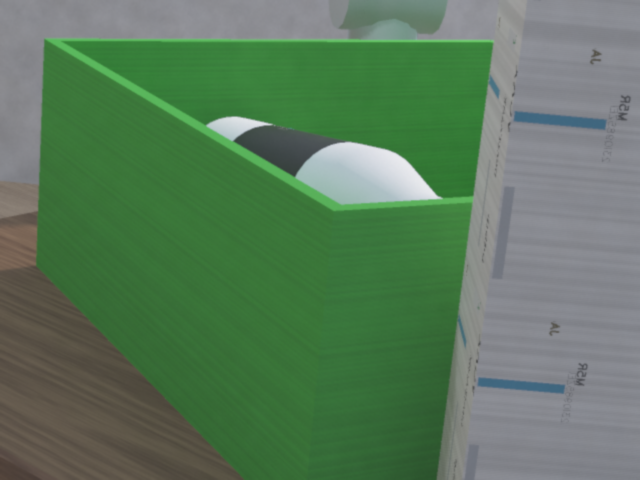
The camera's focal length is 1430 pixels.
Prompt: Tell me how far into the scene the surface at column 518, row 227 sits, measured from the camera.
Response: 41.2cm

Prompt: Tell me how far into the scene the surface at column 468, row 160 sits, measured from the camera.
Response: 85.6cm

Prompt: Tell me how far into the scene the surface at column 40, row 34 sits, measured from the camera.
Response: 334.6cm

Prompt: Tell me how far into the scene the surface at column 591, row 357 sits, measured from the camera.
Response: 42.3cm

